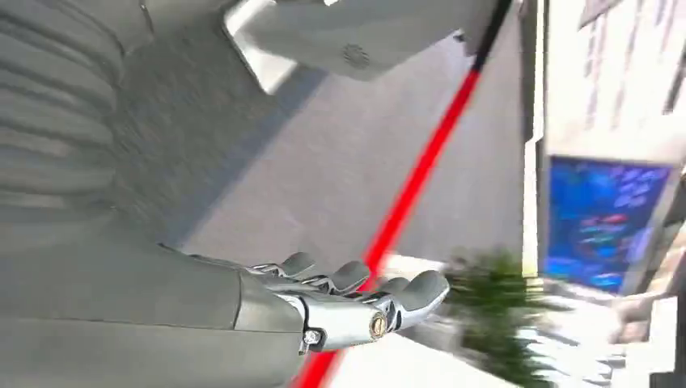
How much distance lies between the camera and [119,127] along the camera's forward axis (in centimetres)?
115.1

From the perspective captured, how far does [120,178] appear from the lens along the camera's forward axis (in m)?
1.192

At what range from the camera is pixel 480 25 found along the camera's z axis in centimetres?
85.6

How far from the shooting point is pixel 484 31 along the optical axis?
0.860m

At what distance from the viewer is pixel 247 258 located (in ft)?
5.641

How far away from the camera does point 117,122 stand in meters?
1.142
